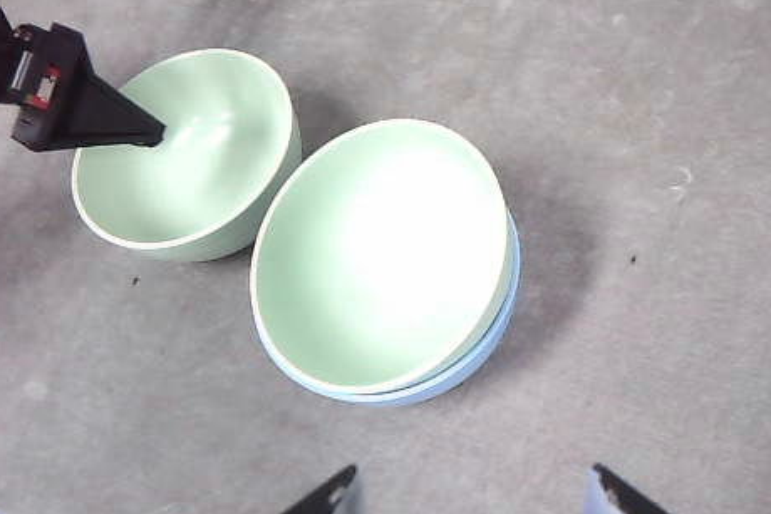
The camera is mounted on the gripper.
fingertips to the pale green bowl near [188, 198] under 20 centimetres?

No

